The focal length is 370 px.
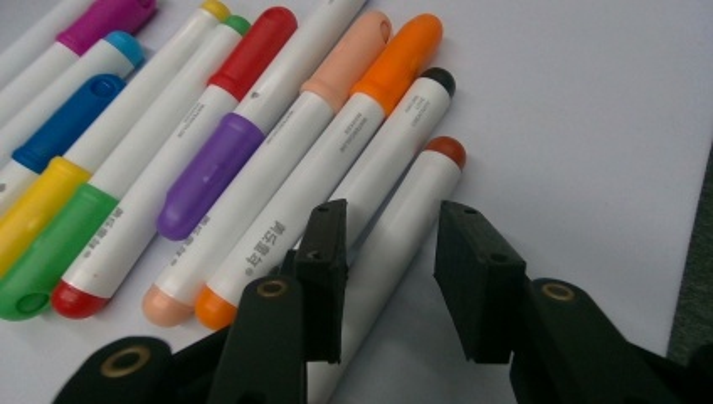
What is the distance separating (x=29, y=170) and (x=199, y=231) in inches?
3.05

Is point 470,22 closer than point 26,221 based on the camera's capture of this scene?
No

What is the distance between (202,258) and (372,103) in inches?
3.05

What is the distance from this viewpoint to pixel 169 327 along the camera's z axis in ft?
0.373

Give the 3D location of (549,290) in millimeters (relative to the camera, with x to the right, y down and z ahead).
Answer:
(35, 16, 66)

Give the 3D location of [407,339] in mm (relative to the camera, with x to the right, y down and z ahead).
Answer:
(16, 42, 112)

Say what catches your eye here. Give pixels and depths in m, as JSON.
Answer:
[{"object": "black-capped marker", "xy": [404, 127], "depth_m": 0.129}, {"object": "red-capped marker", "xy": [421, 209], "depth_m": 0.118}]

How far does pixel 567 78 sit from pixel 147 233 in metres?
0.166

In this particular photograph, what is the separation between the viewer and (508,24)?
153 mm

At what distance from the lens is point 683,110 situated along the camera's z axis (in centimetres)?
13.1

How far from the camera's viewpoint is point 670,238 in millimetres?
115

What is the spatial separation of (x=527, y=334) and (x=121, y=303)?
12.7 centimetres

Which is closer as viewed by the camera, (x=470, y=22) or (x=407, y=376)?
(x=407, y=376)

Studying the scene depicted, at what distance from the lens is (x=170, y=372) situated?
5.5 cm

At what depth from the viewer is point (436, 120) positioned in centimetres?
13.4

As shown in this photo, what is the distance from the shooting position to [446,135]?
0.137 meters

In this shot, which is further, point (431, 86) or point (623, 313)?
point (431, 86)

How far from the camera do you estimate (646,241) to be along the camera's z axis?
11.6 cm
